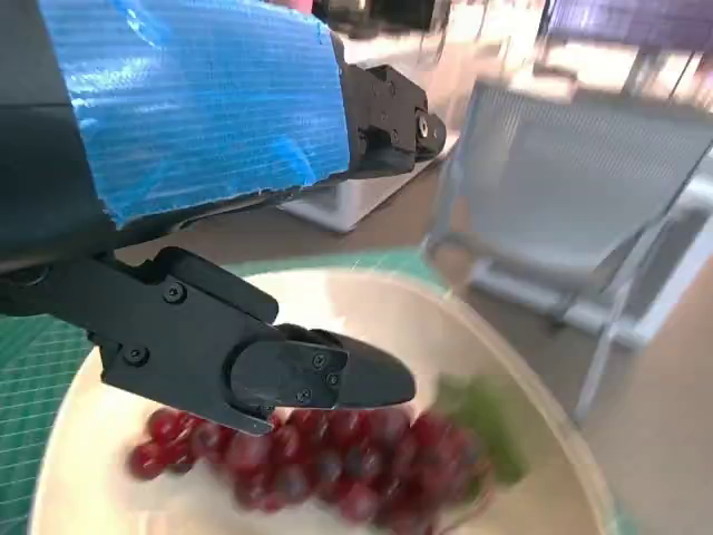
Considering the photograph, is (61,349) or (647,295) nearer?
(61,349)

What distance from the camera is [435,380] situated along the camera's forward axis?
27.9cm

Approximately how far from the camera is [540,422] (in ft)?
0.736

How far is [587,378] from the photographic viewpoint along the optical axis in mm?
1436

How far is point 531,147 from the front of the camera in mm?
937

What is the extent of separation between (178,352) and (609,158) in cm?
103.0

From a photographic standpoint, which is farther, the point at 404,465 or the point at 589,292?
the point at 589,292

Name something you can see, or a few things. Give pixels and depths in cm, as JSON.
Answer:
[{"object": "grapes", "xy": [302, 457], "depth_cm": 20.8}]

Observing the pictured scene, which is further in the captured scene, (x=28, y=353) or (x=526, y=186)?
(x=526, y=186)

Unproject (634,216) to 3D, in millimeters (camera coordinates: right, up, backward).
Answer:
(616, 118, -955)

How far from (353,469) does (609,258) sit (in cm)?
103.0

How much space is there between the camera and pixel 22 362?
28.6cm

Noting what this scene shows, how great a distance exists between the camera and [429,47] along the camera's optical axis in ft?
6.366

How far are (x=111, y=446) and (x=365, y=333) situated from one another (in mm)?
166

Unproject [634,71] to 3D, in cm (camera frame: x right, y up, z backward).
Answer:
(76.9, 54.6, -119.0)

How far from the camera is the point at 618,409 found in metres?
1.355

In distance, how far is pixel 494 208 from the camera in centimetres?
104.7

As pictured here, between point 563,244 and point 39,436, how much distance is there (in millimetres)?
1059
